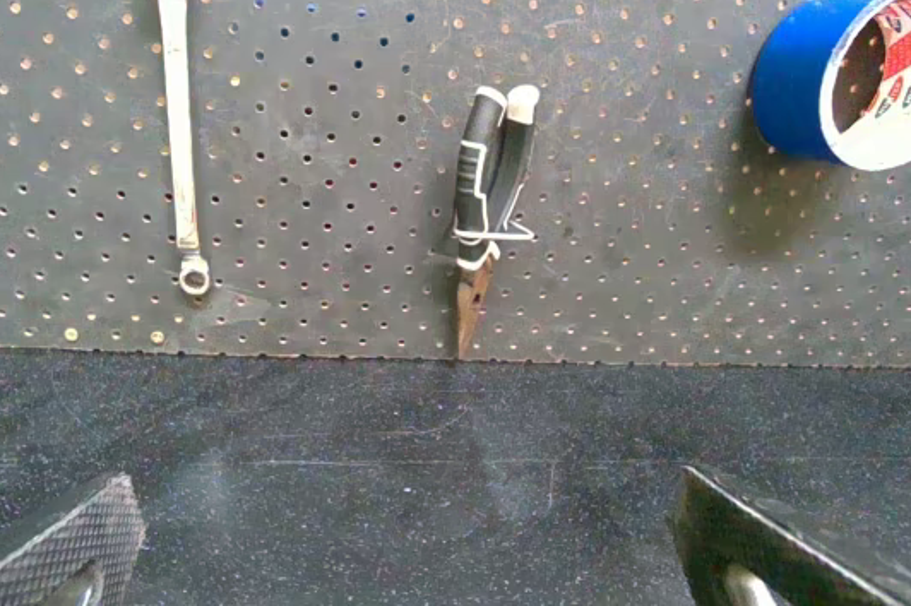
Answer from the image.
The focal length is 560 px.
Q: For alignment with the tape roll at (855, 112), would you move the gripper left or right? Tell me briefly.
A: The answer is right.
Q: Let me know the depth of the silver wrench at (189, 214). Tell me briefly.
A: About 31.6 cm.
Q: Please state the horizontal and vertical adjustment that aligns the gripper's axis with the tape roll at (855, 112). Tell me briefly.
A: Go 25.5 cm right and 2.8 cm up.
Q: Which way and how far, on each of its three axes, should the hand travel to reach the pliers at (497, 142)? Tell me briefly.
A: Approximately 4.3 cm right, 1.3 cm up and 25.6 cm forward.
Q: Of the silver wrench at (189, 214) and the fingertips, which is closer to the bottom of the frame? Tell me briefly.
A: The fingertips are closer to the bottom edge than the silver wrench at (189, 214).
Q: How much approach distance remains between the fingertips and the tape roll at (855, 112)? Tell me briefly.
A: Around 28.8 cm forward.
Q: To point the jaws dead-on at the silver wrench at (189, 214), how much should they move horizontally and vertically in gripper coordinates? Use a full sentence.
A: It's 13.1 cm left and 2.4 cm down in the gripper's frame.
